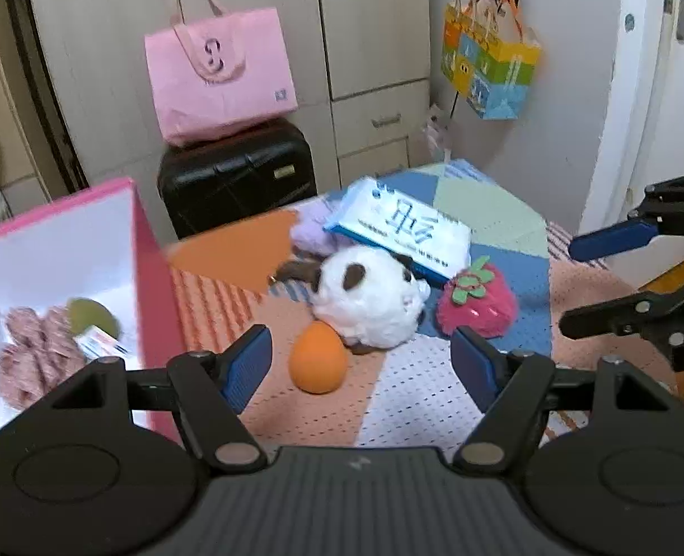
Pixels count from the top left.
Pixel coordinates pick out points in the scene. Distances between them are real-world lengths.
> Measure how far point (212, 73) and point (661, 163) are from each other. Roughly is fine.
106cm
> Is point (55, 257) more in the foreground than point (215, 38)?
Yes
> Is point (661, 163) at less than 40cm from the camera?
No
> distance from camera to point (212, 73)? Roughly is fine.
80cm
